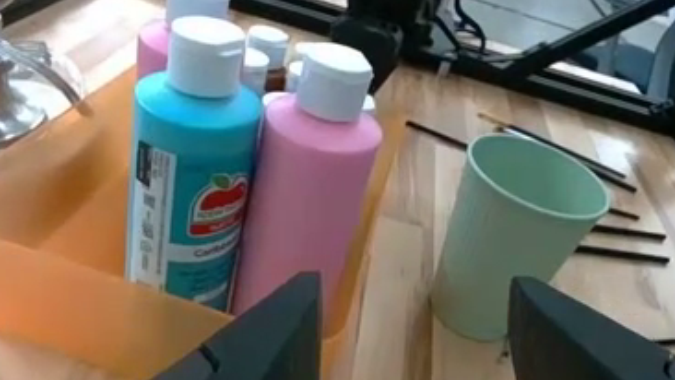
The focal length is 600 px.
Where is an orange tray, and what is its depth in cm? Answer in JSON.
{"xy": [30, 218], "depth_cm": 32.3}
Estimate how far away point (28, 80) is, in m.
0.41
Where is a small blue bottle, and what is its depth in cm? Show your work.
Location: (198, 111)
Opposite edges: (134, 152), (251, 168)
Size in pixels = sqrt((251 - 134)^2 + (168 - 152)^2) = 118 px
Real size: about 4.5 cm
Depth = focal length * real size / size in pixels = 600 * 4.5 / 118 = 22.9 cm
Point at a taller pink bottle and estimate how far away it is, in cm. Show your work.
Location: (319, 135)
Opposite edges: (257, 173), (364, 192)
Size in pixels = sqrt((364 - 257)^2 + (192 - 173)^2) = 109 px
Real size: about 4.4 cm
Depth = focal length * real size / size in pixels = 600 * 4.4 / 109 = 24.2 cm
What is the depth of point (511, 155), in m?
0.36
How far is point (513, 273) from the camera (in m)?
0.33
